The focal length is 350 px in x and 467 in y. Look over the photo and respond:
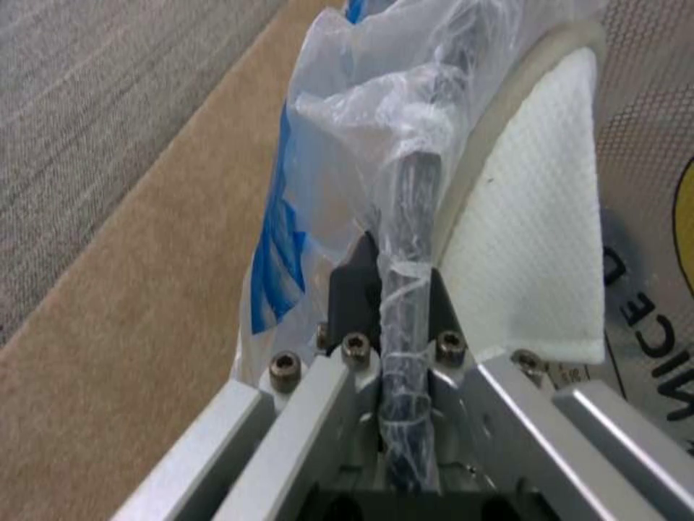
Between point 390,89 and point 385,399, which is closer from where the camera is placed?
point 385,399

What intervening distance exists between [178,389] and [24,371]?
0.137 meters

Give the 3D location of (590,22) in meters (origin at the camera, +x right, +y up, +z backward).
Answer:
(0.092, 0.067, -0.133)

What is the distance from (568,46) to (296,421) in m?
0.138

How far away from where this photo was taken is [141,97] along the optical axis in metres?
0.501

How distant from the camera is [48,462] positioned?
29.8 cm

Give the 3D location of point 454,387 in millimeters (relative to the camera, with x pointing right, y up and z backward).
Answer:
(28, -24, -90)

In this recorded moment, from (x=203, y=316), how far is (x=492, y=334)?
1.017ft

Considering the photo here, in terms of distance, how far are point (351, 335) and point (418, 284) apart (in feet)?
0.070

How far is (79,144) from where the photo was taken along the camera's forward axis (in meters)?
0.445

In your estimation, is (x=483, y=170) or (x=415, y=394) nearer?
(x=415, y=394)

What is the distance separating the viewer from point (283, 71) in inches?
23.08

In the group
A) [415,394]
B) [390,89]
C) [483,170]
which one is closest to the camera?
[415,394]

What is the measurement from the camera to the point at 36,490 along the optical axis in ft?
0.945

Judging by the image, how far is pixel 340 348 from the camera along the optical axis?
0.099 m

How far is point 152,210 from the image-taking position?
42.4 centimetres

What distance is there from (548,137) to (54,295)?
442 millimetres

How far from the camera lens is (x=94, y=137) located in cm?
45.4

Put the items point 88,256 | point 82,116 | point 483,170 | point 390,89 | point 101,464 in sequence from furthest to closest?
point 82,116 → point 88,256 → point 101,464 → point 483,170 → point 390,89

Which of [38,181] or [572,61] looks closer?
[572,61]

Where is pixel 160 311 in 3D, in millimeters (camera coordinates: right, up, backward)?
(-197, -41, -374)

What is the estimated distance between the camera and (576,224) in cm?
14.5
